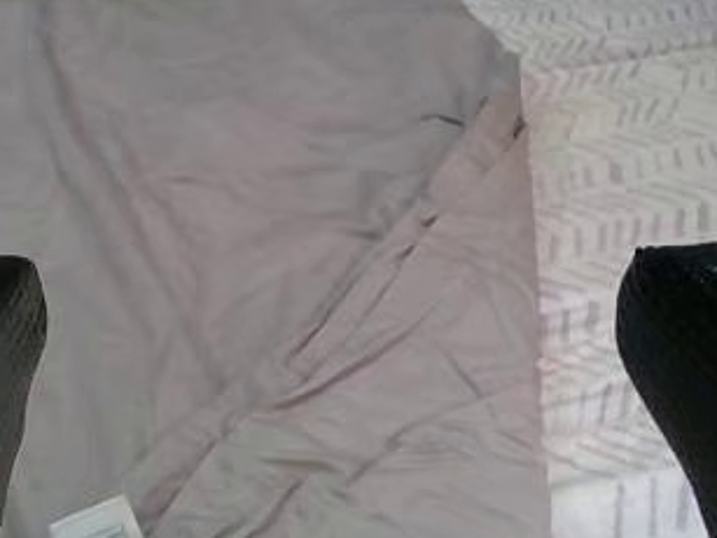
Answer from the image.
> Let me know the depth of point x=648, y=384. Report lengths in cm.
About 10.4 centimetres.
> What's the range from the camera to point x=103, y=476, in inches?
About 18.3 inches.
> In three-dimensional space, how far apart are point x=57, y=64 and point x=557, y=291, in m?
About 0.528 metres.
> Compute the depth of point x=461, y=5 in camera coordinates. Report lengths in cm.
About 91.1 centimetres.
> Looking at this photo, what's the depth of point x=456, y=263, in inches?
About 23.1 inches.
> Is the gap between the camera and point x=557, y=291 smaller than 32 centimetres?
No.
